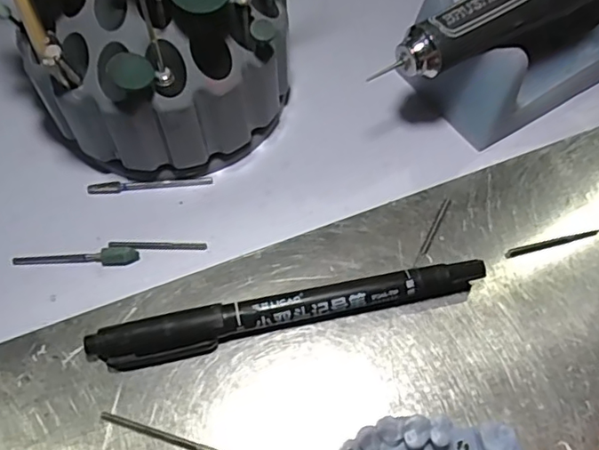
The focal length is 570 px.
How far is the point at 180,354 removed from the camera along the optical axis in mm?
195

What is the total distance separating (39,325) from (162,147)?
0.257 ft

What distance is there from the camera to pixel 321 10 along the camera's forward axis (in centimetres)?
29.6

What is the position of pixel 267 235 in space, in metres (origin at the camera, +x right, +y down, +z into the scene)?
(-0.012, 0.004, 0.223)

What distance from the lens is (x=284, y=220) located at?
226 mm

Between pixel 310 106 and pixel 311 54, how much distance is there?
0.113 ft

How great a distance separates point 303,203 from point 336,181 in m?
0.02

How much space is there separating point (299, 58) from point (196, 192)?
0.289 ft

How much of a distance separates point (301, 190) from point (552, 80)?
12.5 centimetres

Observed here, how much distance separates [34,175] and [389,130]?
15.2cm

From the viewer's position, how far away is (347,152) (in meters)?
0.24

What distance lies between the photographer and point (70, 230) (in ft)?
0.74

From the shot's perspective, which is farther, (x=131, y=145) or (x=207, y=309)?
(x=131, y=145)

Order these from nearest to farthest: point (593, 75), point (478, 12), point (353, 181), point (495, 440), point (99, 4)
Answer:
point (495, 440), point (99, 4), point (478, 12), point (353, 181), point (593, 75)

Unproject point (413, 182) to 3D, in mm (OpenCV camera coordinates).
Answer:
(46, -17, 233)

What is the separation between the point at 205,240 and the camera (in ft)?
0.73

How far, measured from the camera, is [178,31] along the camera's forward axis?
0.639 feet

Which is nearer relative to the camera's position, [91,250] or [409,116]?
[91,250]

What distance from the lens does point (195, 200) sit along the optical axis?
0.23 metres

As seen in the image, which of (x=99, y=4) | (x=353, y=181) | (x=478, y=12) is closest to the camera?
(x=99, y=4)

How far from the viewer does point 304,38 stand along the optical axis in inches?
11.14

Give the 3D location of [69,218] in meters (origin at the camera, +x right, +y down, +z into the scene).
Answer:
(-0.091, -0.003, 0.228)
